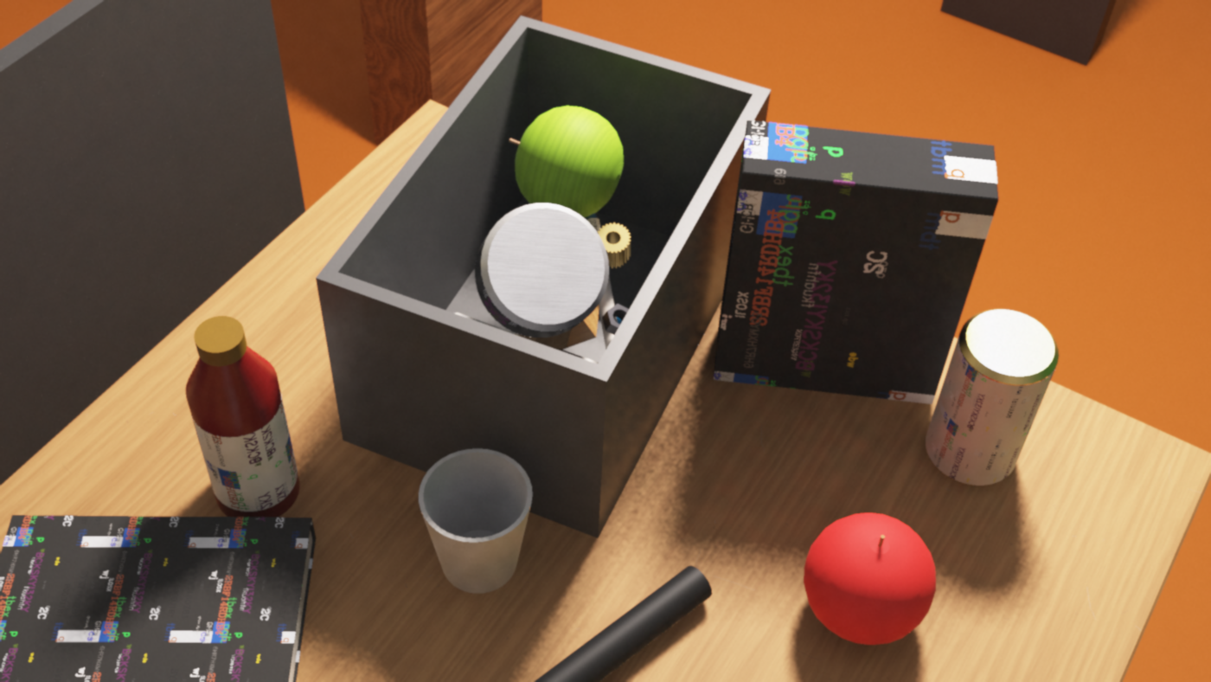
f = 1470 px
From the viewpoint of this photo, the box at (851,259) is 99.1 cm away.
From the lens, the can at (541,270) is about 95.1 cm away.
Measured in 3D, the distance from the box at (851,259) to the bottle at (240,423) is 41.5 cm.
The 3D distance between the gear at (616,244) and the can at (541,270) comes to 10.4 cm.
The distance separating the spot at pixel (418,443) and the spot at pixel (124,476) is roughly 20.9 cm.
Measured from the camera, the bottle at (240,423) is 92.4 cm away.
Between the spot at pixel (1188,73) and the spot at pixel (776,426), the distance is 203.0 cm.
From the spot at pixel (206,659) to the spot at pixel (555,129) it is 41.8 cm.
